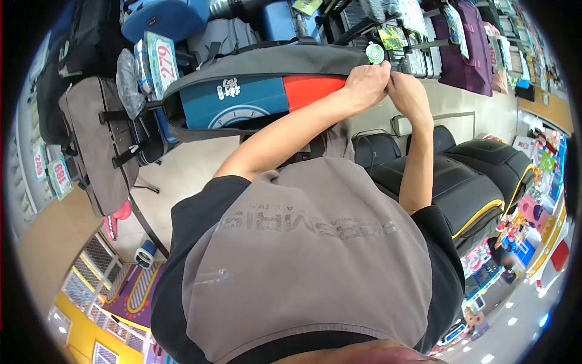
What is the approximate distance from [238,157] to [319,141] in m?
0.202

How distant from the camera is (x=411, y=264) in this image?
16.7cm

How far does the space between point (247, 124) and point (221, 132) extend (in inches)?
2.52

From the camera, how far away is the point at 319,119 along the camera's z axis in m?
0.304

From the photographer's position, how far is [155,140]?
2.448 feet

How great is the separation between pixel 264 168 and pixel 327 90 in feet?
0.750

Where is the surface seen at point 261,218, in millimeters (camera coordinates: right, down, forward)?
(-34, 39, 192)

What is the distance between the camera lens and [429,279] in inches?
6.15

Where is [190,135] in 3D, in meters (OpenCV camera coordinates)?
(-0.239, -0.106, 0.380)

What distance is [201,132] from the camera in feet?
1.242

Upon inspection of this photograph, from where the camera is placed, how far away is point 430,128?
286 millimetres

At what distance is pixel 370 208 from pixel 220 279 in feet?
0.651

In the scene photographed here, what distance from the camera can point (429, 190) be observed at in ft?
1.073

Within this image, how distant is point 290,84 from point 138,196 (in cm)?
222.6

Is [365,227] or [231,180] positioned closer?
[365,227]

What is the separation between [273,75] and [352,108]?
0.176 meters

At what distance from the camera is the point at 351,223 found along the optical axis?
21.9 cm

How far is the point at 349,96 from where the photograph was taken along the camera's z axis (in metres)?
0.309

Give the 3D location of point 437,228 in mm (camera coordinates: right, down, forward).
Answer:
(250, 83, 245)
